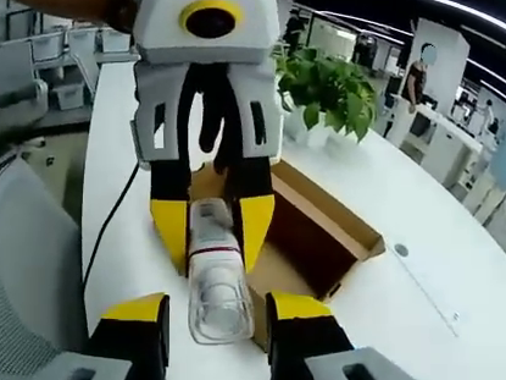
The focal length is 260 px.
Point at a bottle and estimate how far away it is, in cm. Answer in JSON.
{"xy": [220, 302], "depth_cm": 9.9}
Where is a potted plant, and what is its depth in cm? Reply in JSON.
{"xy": [331, 92], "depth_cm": 61.6}
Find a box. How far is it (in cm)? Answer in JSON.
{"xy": [317, 241], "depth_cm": 35.8}
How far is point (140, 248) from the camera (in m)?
0.385
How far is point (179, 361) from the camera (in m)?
0.253
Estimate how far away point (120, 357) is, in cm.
5.9
